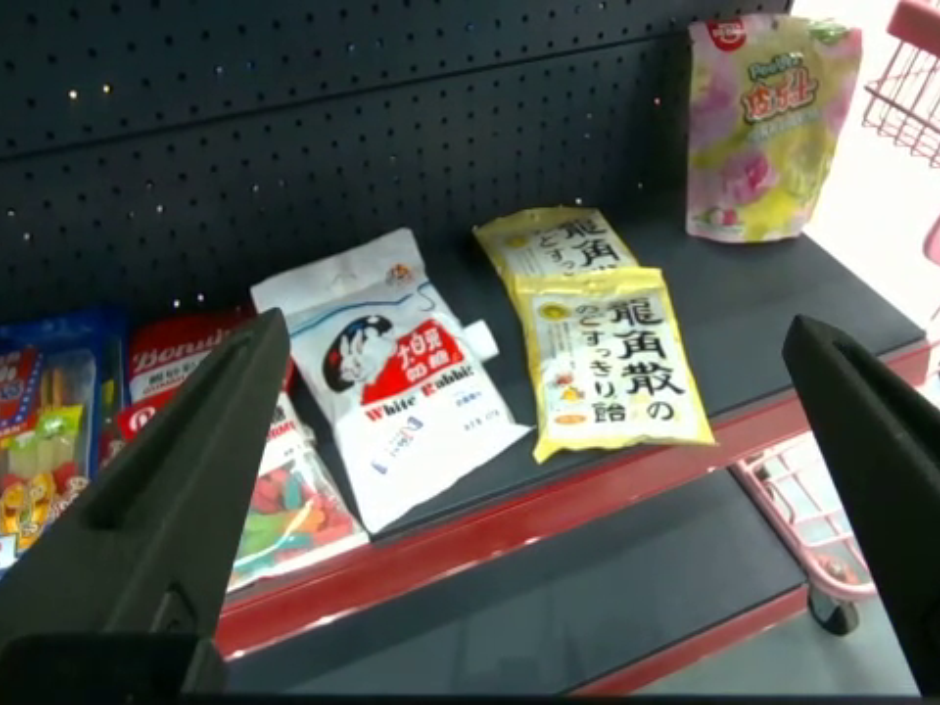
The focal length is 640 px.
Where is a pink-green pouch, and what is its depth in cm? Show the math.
Pixel: (768, 118)
Edge pixels: (687, 127), (840, 129)
Apparent span = √((840 - 687)² + (129 - 127)²) = 153 px
True span ≈ 15.0 cm
Depth = focal length × true span / apparent span = 640 × 15.0 / 153 = 62.7 cm
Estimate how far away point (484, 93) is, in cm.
55.7
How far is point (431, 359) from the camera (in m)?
0.485
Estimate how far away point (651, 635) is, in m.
0.782
